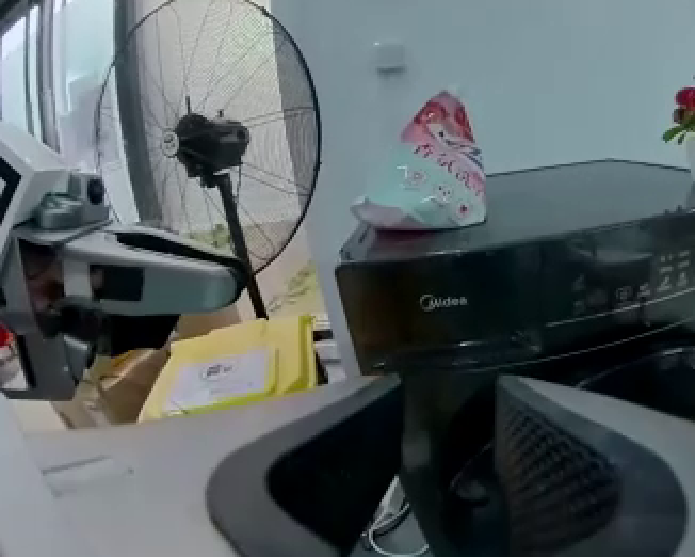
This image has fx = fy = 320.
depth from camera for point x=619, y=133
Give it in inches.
29.0in
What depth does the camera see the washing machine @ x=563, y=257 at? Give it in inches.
10.1in
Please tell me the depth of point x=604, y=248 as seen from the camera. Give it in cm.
24.3cm
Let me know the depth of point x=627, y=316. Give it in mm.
260mm
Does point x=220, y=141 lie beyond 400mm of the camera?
yes
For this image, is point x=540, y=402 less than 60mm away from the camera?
no
